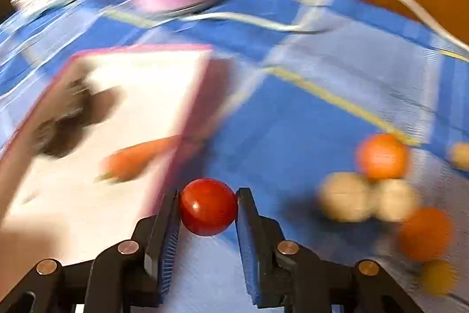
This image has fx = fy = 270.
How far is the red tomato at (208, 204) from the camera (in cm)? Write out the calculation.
Actual size ≈ 2.5 cm
Opposite edges: (208, 178), (208, 236)
Size in pixels = 236 - 178 = 58 px
Distance = focal length · actual size / size in pixels = 270 · 2.5 / 58 = 11.6 cm
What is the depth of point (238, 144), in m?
0.21
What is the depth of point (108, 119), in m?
0.25
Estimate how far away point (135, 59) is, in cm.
28.5
